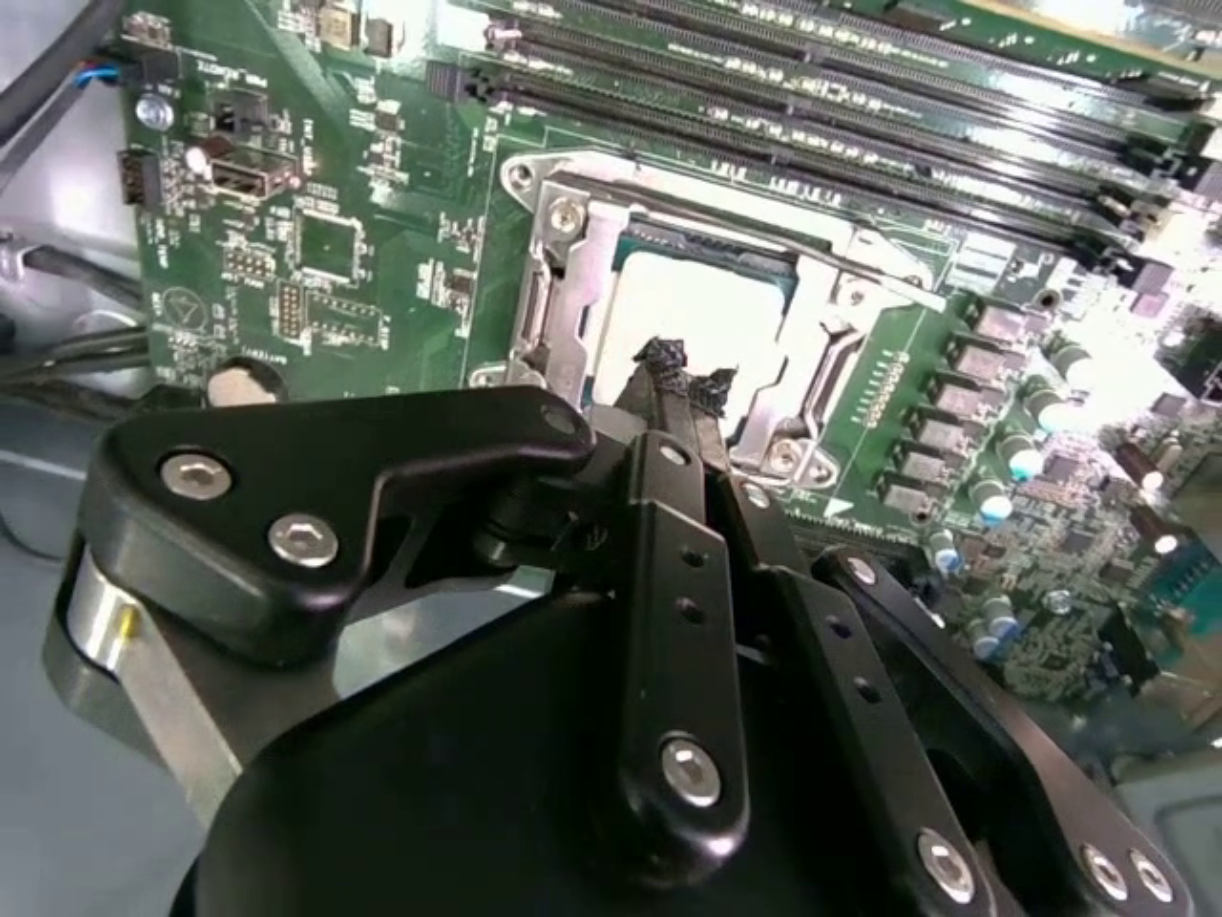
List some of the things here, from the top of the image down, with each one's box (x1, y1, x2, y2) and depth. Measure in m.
green motherboard: [122, 0, 1222, 701]; 0.163 m
black memory slot: [516, 23, 1100, 201]; 0.156 m
black memory slot: [495, 71, 1083, 254]; 0.164 m
cylindrical capacitor: [183, 136, 235, 176]; 0.169 m
black cable: [23, 245, 143, 309]; 0.217 m
cylindrical capacitor: [1052, 344, 1098, 392]; 0.175 m
cylindrical capacitor: [1025, 388, 1079, 434]; 0.182 m
cylindrical capacitor: [999, 432, 1044, 483]; 0.189 m
cylindrical capacitor: [1151, 436, 1184, 474]; 0.189 m
cylindrical capacitor: [1113, 441, 1165, 493]; 0.188 m
cylindrical capacitor: [972, 478, 1014, 525]; 0.197 m
cylindrical capacitor: [1130, 504, 1180, 556]; 0.194 m
cylindrical capacitor: [926, 529, 962, 575]; 0.208 m
cylindrical capacitor: [981, 594, 1020, 640]; 0.220 m
cylindrical capacitor: [966, 619, 1001, 661]; 0.223 m

